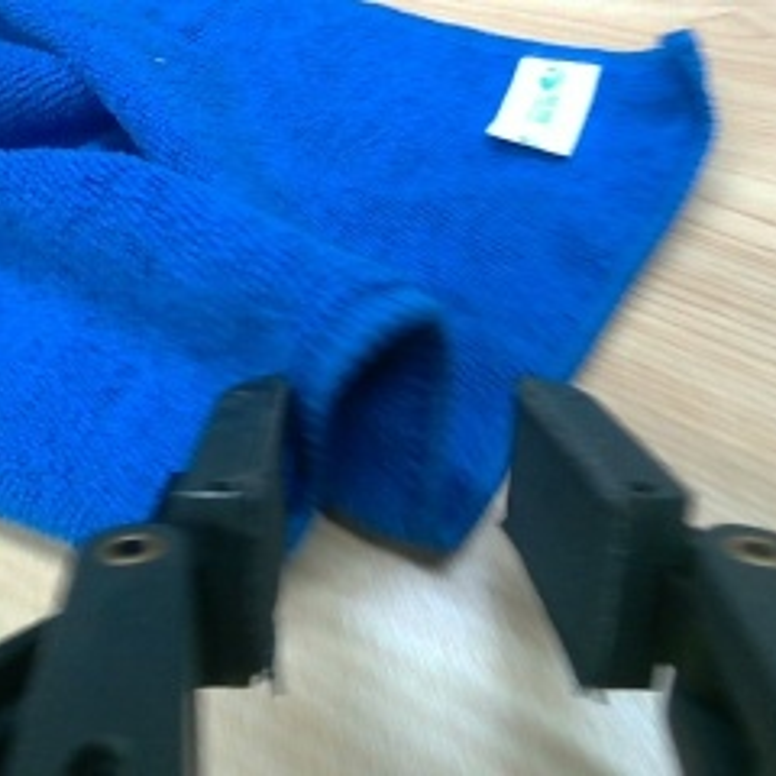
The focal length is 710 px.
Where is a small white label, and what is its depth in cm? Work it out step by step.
Pixel: (544, 105)
Edges: (507, 90), (588, 114)
Size in the image = sqrt((588 - 507)^2 + (114 - 90)^2) = 84 px
True size: about 2.1 cm
Depth = focal length * true size / size in the image = 710 * 2.1 / 84 = 17.8 cm
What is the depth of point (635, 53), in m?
0.18
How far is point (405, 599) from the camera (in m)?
0.12
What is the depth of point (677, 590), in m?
0.07
